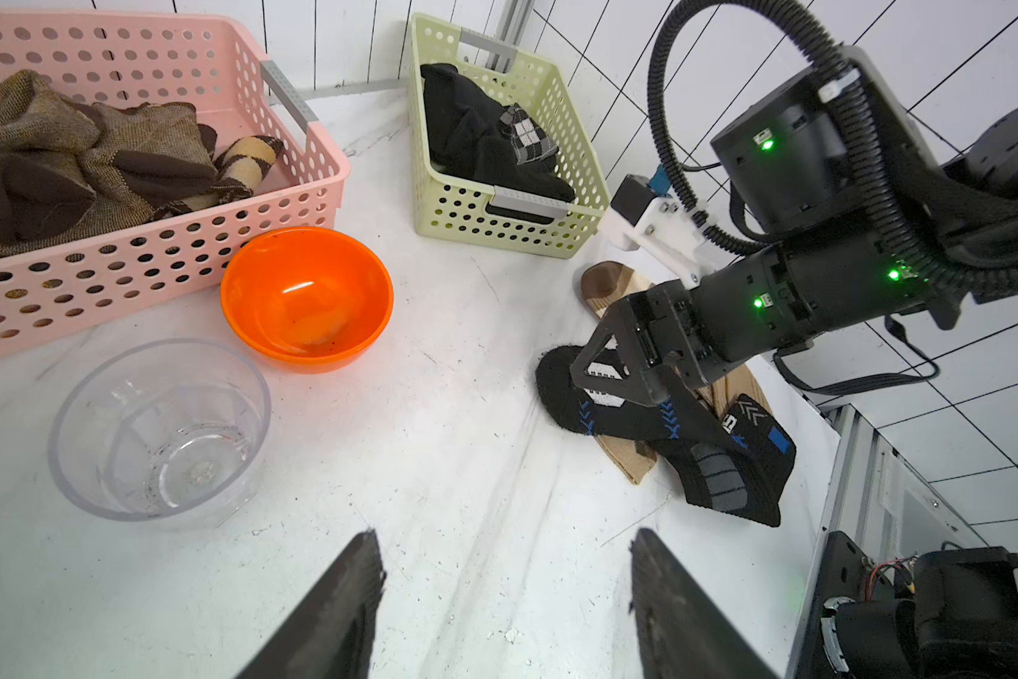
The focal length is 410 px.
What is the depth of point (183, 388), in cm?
23.2
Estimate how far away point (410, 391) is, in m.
0.34
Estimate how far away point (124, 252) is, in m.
0.25
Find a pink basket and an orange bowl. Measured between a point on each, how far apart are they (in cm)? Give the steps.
Pink basket: at (82, 44), depth: about 32.4 cm
Orange bowl: at (306, 293), depth: about 32.8 cm
Difference across the image: about 25.4 cm
Depth difference = 32.8 - 32.4 = 0.4 cm
Distance = sqrt(difference across the image^2 + depth difference^2) = sqrt(25.4^2 + 0.4^2) = 25.4 cm
